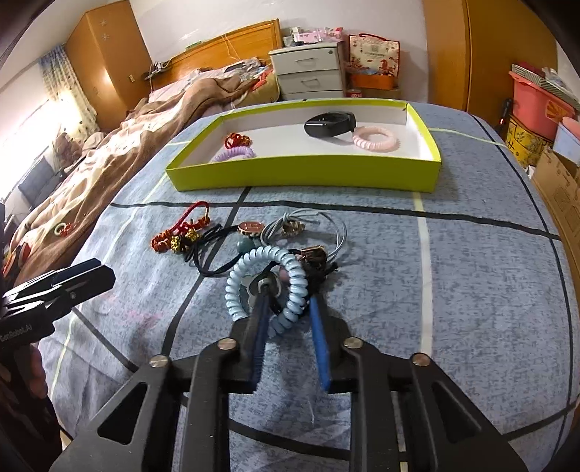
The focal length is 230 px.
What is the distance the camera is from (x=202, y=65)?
56.14 inches

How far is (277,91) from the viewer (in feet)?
3.822

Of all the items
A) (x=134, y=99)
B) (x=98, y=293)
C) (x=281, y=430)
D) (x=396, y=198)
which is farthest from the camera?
(x=134, y=99)

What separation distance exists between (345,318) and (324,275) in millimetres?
29

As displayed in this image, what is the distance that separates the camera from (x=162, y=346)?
12.1 cm

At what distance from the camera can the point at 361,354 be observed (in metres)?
0.064

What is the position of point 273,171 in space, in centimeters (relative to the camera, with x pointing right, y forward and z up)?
(-1.4, 19.0, 5.6)

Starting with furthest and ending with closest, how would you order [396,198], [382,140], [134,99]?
[134,99] > [382,140] > [396,198]

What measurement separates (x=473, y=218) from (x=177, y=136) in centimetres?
48.9

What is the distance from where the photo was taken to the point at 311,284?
13.0cm

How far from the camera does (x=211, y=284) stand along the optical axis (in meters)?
0.148

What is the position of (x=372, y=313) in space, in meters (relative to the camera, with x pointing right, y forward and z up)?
(0.047, 0.116, -0.044)

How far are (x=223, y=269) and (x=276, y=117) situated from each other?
24.0 cm

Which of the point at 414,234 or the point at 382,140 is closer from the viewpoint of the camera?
the point at 414,234

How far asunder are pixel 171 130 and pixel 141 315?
753 millimetres

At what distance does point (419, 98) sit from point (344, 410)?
190.7 centimetres

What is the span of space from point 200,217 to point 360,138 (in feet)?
0.620

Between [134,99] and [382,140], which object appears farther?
[134,99]

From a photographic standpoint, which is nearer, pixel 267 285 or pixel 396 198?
pixel 267 285

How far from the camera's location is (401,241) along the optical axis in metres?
0.142

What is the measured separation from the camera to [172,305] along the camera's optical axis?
0.143m

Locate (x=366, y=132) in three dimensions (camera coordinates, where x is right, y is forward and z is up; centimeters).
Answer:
(8.9, 23.4, 12.1)

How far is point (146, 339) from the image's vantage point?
0.411ft
